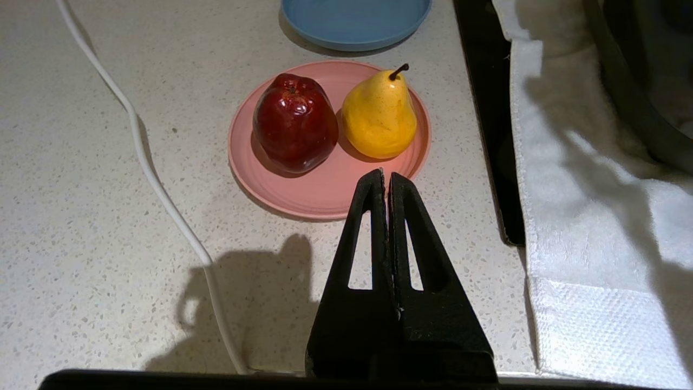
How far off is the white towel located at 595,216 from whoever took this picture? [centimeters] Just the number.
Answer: 29.7
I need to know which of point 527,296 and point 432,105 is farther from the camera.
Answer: point 432,105
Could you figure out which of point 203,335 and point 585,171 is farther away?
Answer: point 585,171
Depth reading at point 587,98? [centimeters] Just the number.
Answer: 36.3
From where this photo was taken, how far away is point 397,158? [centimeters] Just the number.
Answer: 34.1
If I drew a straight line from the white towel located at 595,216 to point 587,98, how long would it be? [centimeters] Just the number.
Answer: 14.2
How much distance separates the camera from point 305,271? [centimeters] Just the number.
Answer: 29.6
